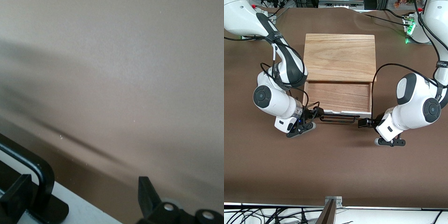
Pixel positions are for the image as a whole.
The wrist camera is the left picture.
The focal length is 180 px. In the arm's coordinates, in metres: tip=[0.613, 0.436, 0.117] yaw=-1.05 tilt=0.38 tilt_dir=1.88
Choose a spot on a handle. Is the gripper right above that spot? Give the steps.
Handle: pixel (3, 150)
Spot straight below the gripper: (118, 150)
Offset right in the image: about -0.052 m
Offset up in the image: about 0.032 m
Image right, in the arm's axes = (cos(yaw), sin(yaw)) = (cos(-1.05), sin(-1.05)) = (0.498, -0.867)
Image up, in the arm's axes = (-sin(yaw), cos(yaw)) = (0.867, 0.498)
Move = offset right * image right + offset up * image up = -0.052 * (0.498, -0.867) + 0.032 * (0.867, 0.498) = (0.002, 0.061) m
New position = tip + move = (0.613, 0.436) + (0.002, 0.061) = (0.615, 0.497) m
Distance to move = sqrt(0.002^2 + 0.061^2) = 0.061 m
Lined up (within 0.02 m)? 0.061 >= 0.02, so no
